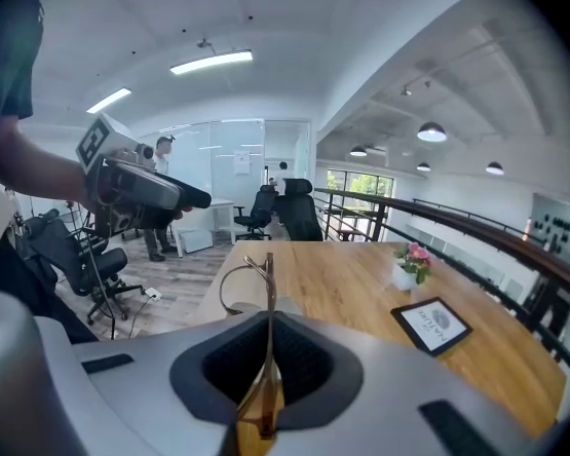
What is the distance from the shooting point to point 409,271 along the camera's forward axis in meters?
0.371

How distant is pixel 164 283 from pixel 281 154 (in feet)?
10.516

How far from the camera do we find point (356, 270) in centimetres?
51.5

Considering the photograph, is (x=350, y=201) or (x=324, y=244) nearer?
(x=324, y=244)

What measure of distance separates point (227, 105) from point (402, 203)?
3.414 m

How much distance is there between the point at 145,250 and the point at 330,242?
3067 millimetres

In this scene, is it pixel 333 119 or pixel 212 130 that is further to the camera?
pixel 212 130

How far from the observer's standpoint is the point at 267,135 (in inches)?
120.90

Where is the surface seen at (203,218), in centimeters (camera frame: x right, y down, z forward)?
(-172.4, -22.6, 306.1)

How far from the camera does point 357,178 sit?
539.1cm

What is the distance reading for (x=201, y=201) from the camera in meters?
0.202

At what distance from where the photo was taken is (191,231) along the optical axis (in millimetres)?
2273

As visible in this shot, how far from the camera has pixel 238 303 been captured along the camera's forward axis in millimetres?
303

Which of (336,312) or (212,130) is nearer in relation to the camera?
(336,312)

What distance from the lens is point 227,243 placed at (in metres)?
2.639

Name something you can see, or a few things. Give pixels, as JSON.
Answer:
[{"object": "thin brown wire-framed glasses", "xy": [269, 297]}]

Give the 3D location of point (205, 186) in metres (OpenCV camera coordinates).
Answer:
(-1.666, -0.908, 3.028)

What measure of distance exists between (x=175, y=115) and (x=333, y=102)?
3172mm
